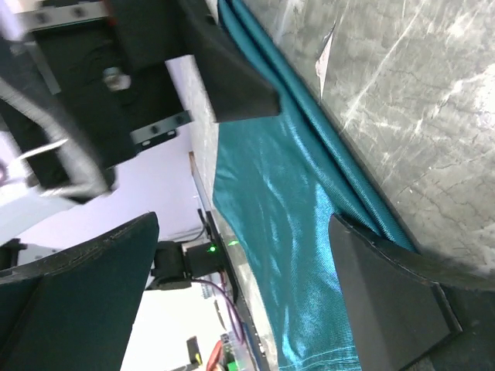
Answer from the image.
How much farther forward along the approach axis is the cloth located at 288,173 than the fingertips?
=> roughly 5 centimeters
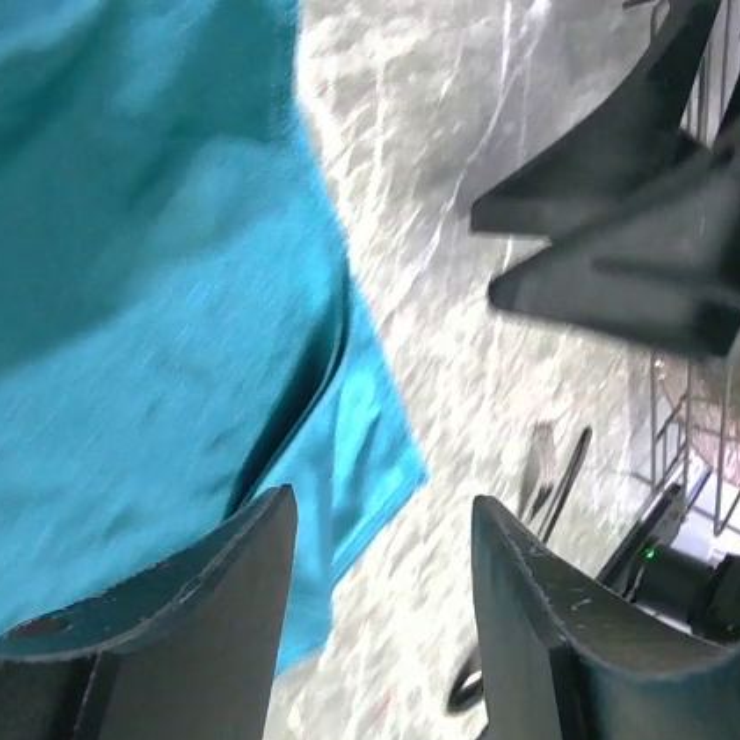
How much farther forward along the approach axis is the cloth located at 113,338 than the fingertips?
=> roughly 6 centimeters
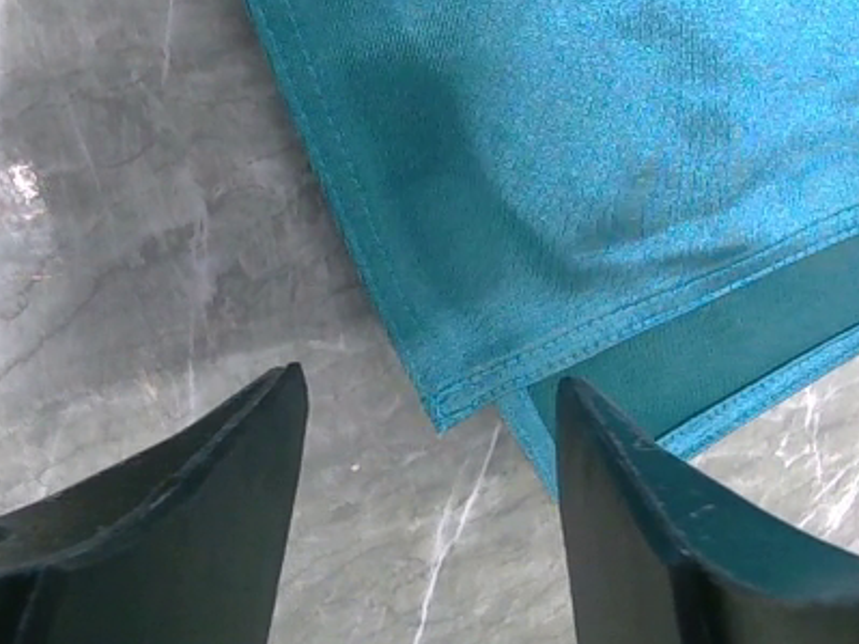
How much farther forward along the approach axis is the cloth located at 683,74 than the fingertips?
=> roughly 6 centimeters
